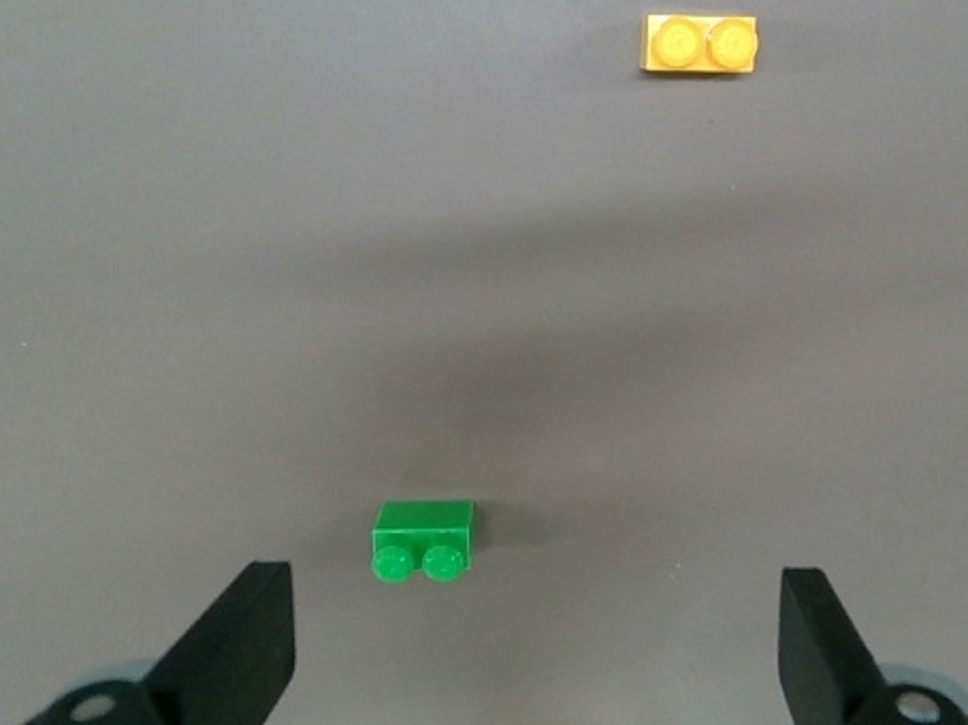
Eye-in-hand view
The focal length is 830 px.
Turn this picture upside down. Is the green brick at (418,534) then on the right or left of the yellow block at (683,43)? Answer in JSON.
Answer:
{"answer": "right"}
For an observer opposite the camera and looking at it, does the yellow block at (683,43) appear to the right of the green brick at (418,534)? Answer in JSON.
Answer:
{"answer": "no"}
